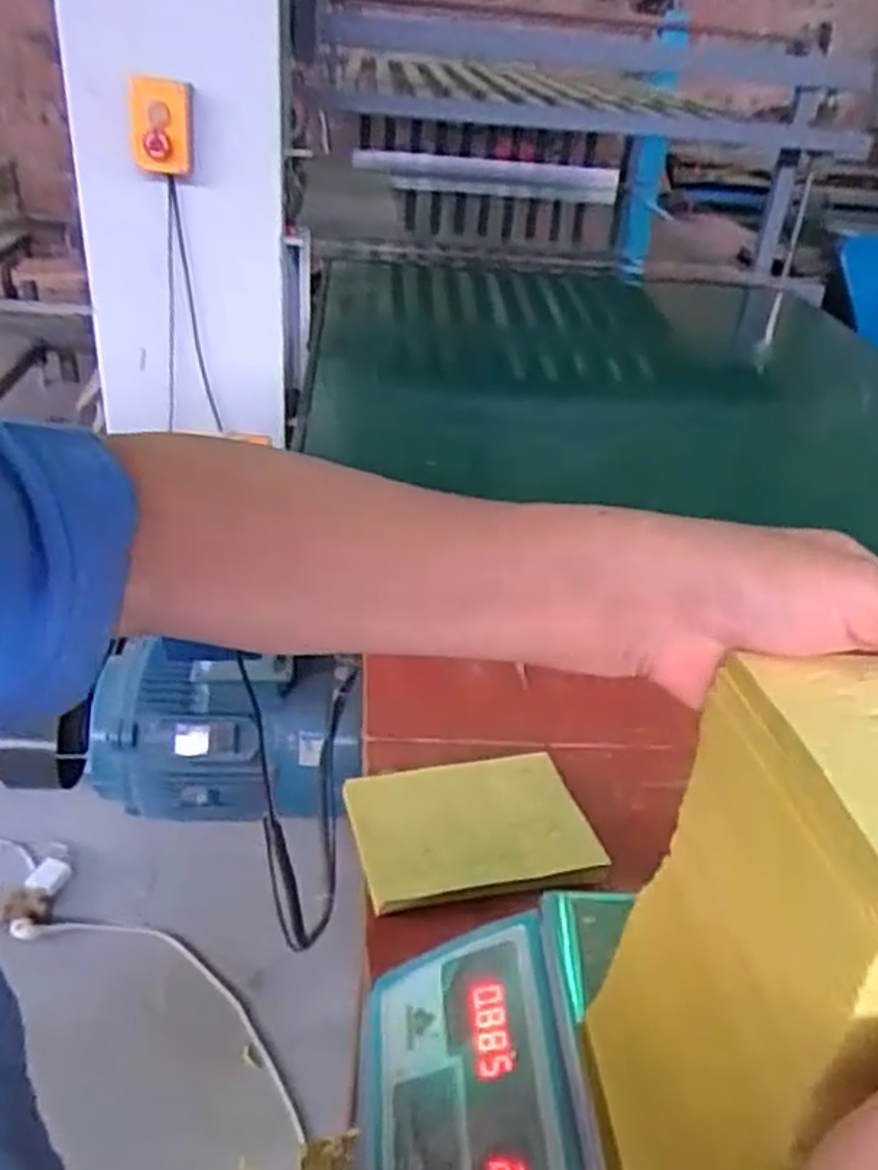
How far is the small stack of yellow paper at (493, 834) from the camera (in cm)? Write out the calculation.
Endpoints: (356, 852), (586, 818)
Actual size: about 16.4 cm
Size in the image = sqrt((586 - 356)^2 + (852 - 818)^2) = 232 px
Focal length: about 920 px
Depth = focal length * actual size / size in the image = 920 * 16.4 / 232 = 65.0 cm
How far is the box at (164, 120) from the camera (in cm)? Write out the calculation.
Endpoints: (159, 77), (161, 176)
Actual size: about 13.4 cm
Size in the image = sqrt((161 - 159)^2 + (176 - 77)^2) = 99 px
Depth = focal length * actual size / size in the image = 920 * 13.4 / 99 = 124.5 cm
